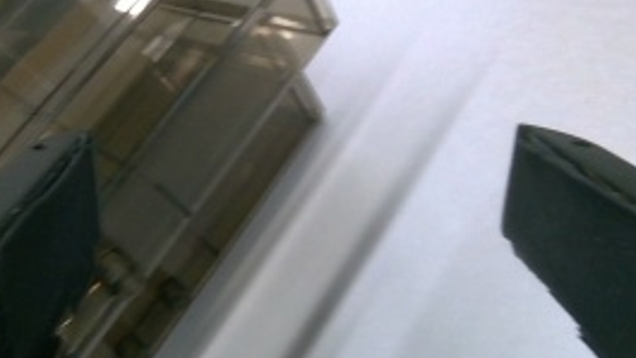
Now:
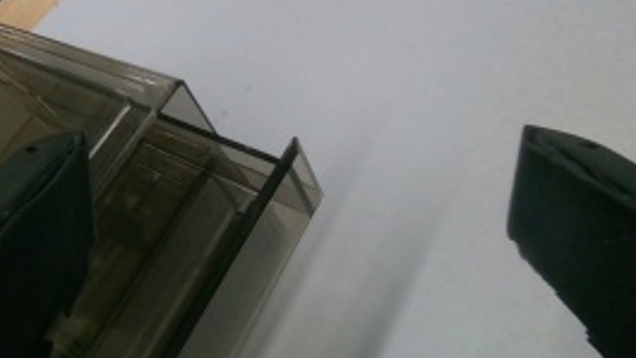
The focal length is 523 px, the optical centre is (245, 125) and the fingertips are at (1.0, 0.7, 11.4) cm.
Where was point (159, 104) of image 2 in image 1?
out of view
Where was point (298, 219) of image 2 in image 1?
[307, 43]
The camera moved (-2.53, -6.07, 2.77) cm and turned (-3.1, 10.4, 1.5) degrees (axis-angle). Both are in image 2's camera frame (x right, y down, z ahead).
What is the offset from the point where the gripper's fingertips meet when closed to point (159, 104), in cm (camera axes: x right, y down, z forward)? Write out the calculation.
In image 1: out of view, so can't triangulate
Depth by eye: about 13.7 cm
Right of the camera = (x - centre x) * depth / focal length = (159 - 245) * 13.7 / 523 = -2.3 cm
Down from the camera = (y - centre y) * depth / focal length = (104 - 125) * 13.7 / 523 = -0.6 cm
From the fingertips = (right, down, depth) - fingertips = (-2.3, -0.6, 13.7) - (1.0, 0.7, 11.4) = (-3.3, -1.3, 2.3) cm
Between the fingers? no
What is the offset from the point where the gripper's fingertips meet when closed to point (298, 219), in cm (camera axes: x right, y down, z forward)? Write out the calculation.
In image 1: (307, 43)
Lens distortion: small
With the camera's turn undone = (307, 43) rotated by (3.1, -10.4, -1.5) degrees = (209, 14)
Shift in y = 14 - 219 = -205 px
Pixels from centre = 14 - 125 = -111 px
Depth = (focal length * move down - pixels from centre * move ahead) / shift = (523 * (-6.07) - (-111) * 2.77) / (-205) = (-3174.61 - (-307.47)) / (-205) = -2867.14 / (-205) = 14.0 cm
Right of the camera = (x - centre x) * depth / focal length = (298 - 245) * 14.0 / 523 = 1.4 cm
Down from the camera = (y - centre y) * depth / focal length = (219 - 125) * 14.0 / 523 = 2.5 cm
From the fingertips = (right, down, depth) - fingertips = (1.4, 2.5, 14.0) - (1.0, 0.7, 11.4) = (0.4, 1.8, 2.6) cm
Between the fingers? no
